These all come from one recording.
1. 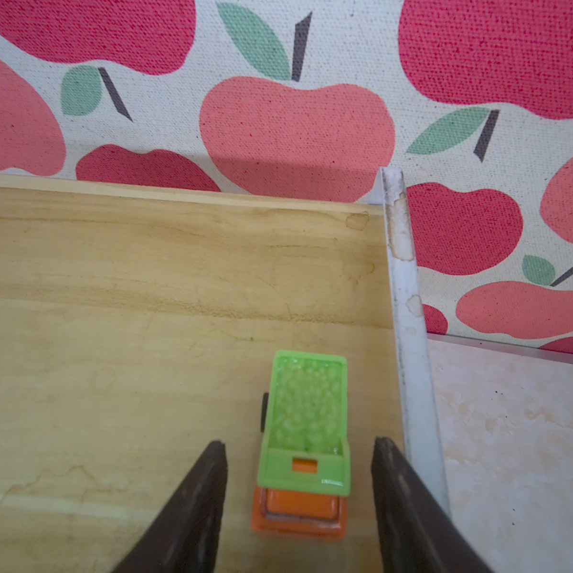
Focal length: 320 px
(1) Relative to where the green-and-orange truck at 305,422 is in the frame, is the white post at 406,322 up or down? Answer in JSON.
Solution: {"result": "up"}
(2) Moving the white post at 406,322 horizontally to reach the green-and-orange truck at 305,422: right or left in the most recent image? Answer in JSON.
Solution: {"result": "left"}
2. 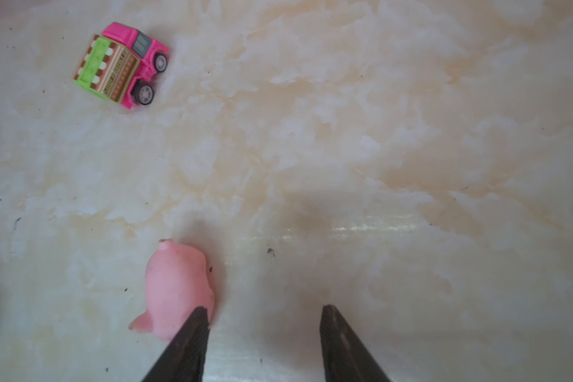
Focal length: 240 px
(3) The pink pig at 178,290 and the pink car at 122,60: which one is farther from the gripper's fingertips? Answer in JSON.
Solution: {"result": "pink car"}
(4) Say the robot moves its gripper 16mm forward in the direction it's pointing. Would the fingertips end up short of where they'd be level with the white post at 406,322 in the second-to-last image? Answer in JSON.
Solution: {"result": true}
